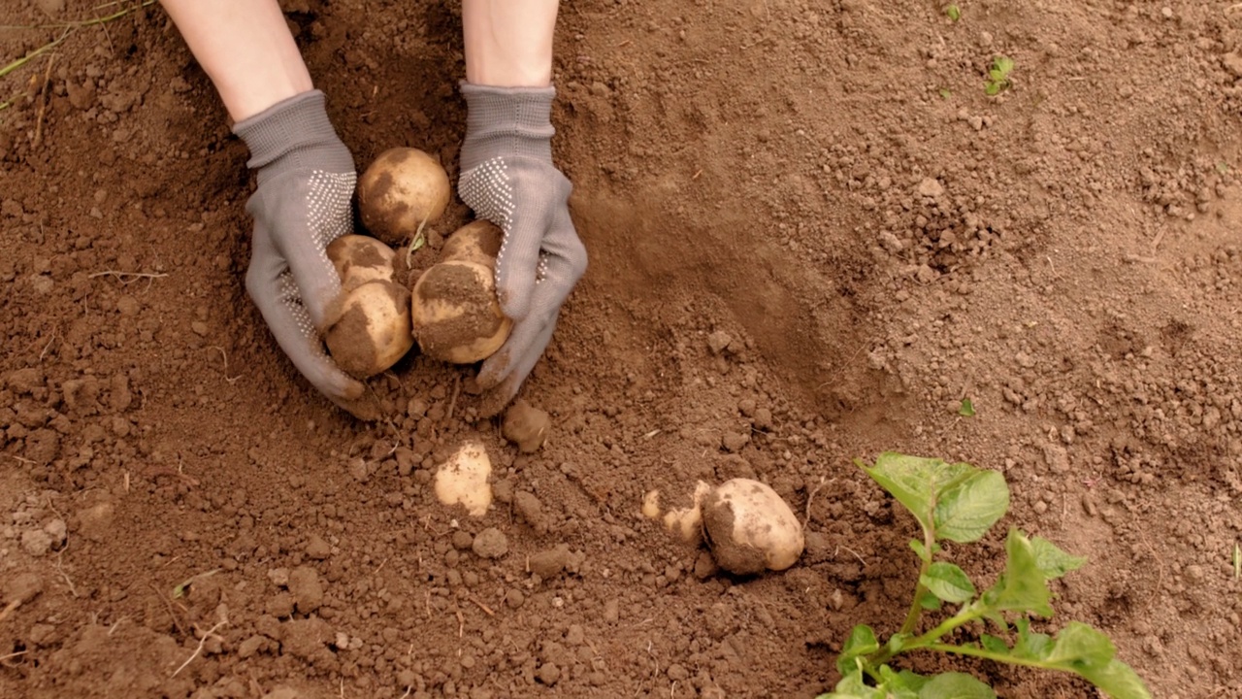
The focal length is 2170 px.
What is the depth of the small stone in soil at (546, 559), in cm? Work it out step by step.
Opposite edges: (529, 569), (570, 553)
Actual span ≈ 3.1 cm
Span in the image = √((570 − 529)² + (569 − 553)²) = 44 px
Distance = focal length × actual span ÷ span in the image = 2170 × 3.1 ÷ 44 = 152.9 cm
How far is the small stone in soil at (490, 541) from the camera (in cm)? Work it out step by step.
Opposite edges: (471, 544), (508, 544)
Actual span ≈ 2.6 cm
Span in the image = 508 − 471 = 37 px
Distance = focal length × actual span ÷ span in the image = 2170 × 2.6 ÷ 37 = 152.5 cm
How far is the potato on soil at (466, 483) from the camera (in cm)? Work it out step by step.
Opposite edges: (472, 441), (472, 516)
Actual span ≈ 5.4 cm
Span in the image = 516 − 441 = 75 px
Distance = focal length × actual span ÷ span in the image = 2170 × 5.4 ÷ 75 = 156.2 cm
